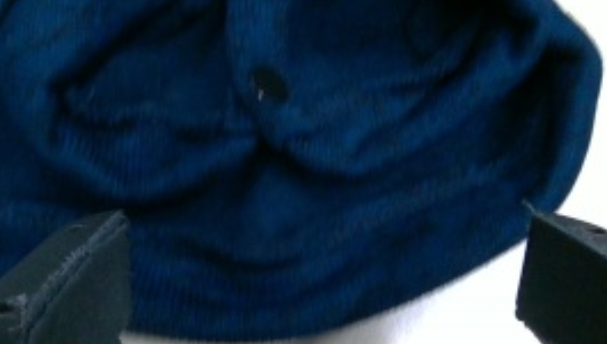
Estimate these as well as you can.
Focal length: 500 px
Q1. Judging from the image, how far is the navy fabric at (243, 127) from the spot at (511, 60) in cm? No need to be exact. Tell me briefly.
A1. Estimated: 8 cm.

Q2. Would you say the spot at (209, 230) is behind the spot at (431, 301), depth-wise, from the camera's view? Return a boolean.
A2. False

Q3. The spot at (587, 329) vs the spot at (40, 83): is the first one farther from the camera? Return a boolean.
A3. False

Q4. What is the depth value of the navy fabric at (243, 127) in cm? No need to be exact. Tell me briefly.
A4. Depth: 13 cm.

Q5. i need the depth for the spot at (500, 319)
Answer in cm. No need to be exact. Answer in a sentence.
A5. It's roughly 15 cm from the lens.

